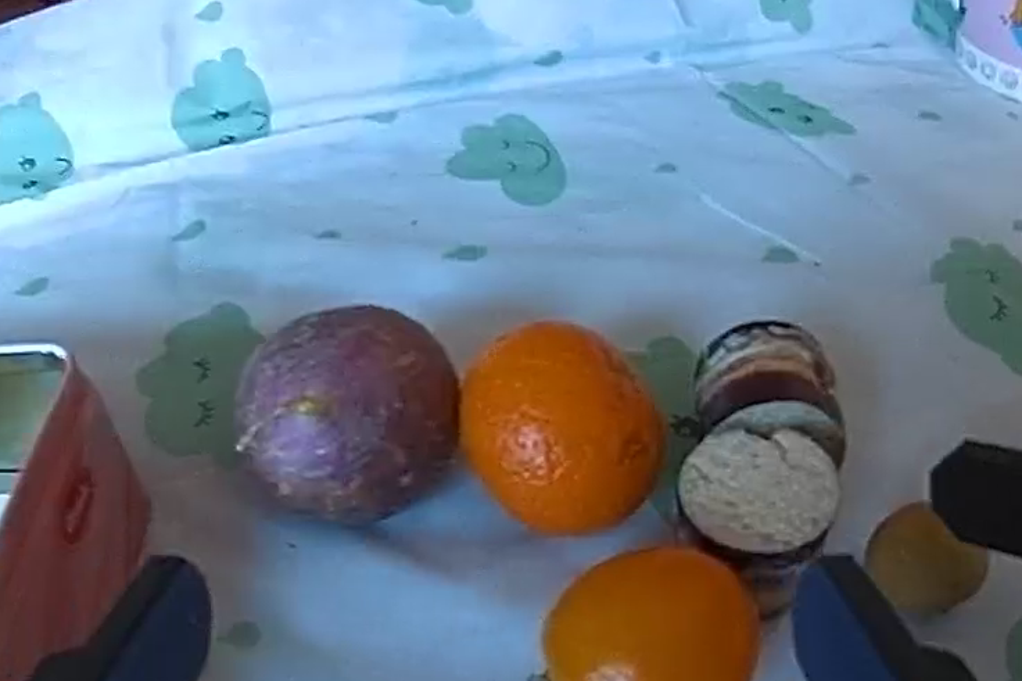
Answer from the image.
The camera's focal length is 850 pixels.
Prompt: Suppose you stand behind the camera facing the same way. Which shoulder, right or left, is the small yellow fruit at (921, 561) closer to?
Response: right

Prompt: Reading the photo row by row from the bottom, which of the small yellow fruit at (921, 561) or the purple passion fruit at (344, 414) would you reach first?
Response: the small yellow fruit

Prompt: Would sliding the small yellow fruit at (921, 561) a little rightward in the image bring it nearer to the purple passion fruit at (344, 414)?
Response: no

